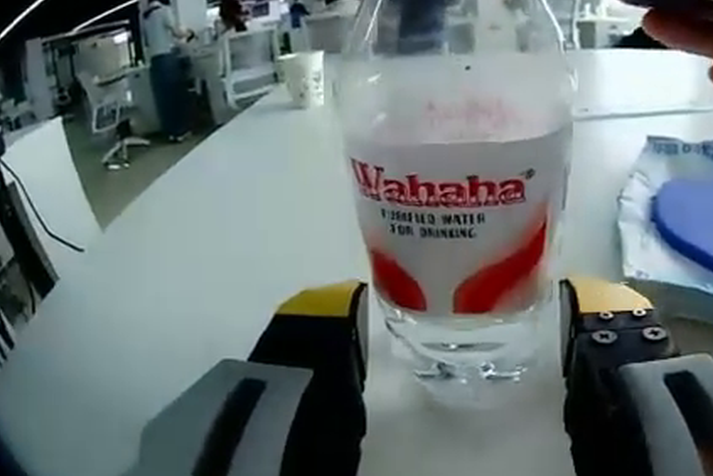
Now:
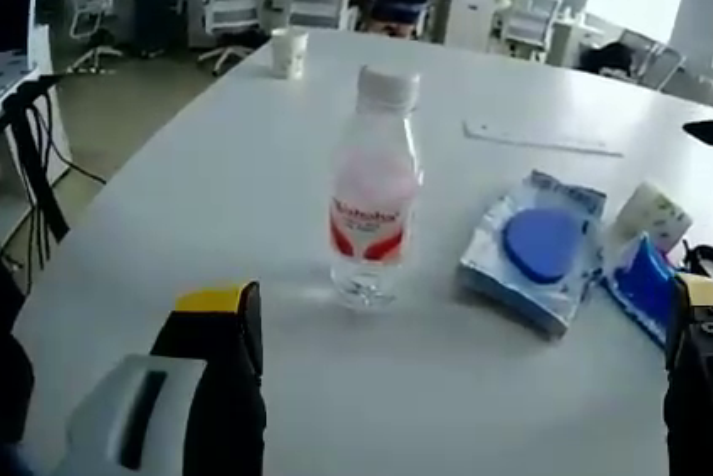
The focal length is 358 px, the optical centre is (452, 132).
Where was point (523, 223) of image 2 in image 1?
[671, 201]
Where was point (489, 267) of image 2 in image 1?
[665, 272]
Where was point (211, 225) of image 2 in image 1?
[200, 296]
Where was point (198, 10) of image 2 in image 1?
[217, 86]
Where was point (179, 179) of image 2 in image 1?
[166, 238]
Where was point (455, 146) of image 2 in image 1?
hidden
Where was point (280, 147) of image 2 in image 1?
[302, 178]
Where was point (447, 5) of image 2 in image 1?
[469, 30]
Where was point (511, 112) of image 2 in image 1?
[582, 92]
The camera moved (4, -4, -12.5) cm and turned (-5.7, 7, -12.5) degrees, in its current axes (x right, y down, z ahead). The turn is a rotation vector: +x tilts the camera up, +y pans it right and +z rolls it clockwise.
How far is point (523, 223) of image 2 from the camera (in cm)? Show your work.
In image 1: (671, 201)
Lens distortion: too large to triangulate
Depth by eye: about 35.3 cm
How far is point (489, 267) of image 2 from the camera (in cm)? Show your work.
In image 1: (665, 272)
Lens distortion: too large to triangulate
Depth by eye: about 28.8 cm
